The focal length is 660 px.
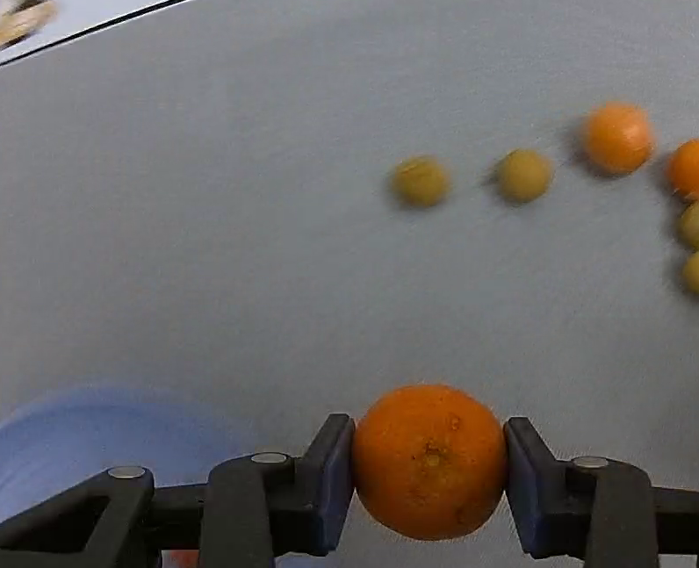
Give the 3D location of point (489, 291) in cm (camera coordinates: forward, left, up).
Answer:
(31.2, -6.7, -0.4)

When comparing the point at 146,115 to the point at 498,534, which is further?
the point at 146,115

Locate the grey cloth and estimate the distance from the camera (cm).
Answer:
(189,214), 34.6 cm

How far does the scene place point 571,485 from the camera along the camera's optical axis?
0.099 m

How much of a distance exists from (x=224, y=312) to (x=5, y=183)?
0.179 metres

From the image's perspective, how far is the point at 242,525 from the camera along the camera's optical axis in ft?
0.273

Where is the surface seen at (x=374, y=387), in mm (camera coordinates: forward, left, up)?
(296, -11, -47)

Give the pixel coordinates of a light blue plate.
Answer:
(101,442)

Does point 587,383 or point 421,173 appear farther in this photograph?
point 421,173

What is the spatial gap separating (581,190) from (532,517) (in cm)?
26.5

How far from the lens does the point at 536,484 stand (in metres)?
0.103

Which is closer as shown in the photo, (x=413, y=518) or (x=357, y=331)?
(x=413, y=518)

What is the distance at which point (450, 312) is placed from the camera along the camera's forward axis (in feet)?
1.014

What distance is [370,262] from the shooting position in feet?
1.066

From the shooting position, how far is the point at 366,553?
0.861 ft

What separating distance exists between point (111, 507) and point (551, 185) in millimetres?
298

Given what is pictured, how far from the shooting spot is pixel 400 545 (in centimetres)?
26.3

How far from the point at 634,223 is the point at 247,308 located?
20.4 cm

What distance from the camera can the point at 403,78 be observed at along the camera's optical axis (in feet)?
1.225
